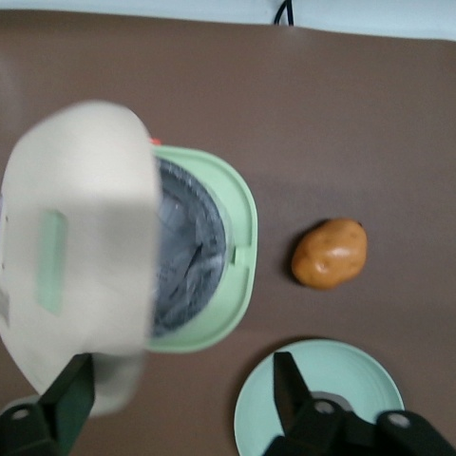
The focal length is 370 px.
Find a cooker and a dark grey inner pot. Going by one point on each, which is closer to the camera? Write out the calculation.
Cooker: pixel (77, 237), depth ~ 14.7 cm
Dark grey inner pot: pixel (187, 247), depth ~ 27.6 cm
Depths: 14.7 < 27.6
Closer to the camera: cooker
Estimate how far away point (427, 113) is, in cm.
44.3
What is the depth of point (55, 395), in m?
0.111
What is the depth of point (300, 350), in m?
0.430
